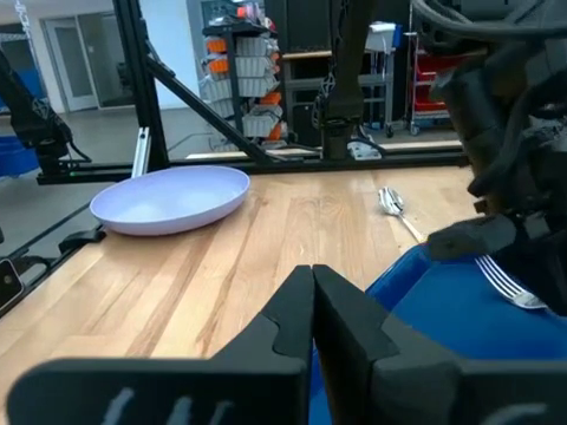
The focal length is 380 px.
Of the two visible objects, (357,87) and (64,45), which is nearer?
(357,87)

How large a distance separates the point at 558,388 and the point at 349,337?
1.43 inches

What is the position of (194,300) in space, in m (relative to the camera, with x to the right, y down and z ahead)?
(-0.087, 0.085, 0.365)

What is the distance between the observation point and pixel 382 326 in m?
0.069

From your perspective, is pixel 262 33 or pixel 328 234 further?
pixel 262 33

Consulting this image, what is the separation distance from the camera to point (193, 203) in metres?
0.588

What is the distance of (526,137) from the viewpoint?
0.262 meters

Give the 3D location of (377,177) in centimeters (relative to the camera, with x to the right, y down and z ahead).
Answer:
(15.6, -5.8, 64.2)

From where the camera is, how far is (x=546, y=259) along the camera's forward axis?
0.885ft

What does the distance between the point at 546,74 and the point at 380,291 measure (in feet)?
0.648

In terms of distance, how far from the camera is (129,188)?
1.979 feet

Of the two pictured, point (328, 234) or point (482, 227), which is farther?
point (328, 234)

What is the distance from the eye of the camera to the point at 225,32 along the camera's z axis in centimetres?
223.3

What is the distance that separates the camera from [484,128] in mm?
283

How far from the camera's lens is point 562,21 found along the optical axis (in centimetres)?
21.8

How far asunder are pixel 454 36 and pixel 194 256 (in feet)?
1.092

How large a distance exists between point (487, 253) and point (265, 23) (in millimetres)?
2660

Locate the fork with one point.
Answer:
[517, 287]
